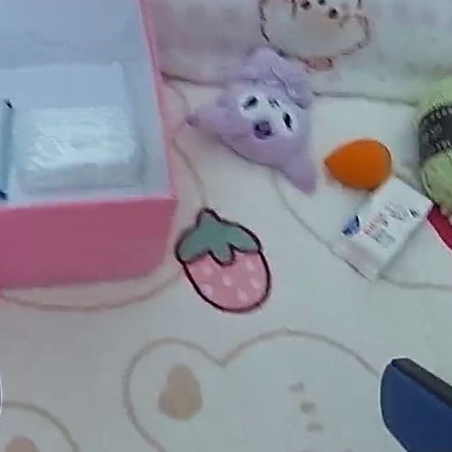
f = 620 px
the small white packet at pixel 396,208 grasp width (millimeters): 42
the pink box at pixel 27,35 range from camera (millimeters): 462
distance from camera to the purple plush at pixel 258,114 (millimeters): 455
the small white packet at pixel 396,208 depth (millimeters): 453
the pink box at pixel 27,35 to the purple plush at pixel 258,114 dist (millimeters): 191
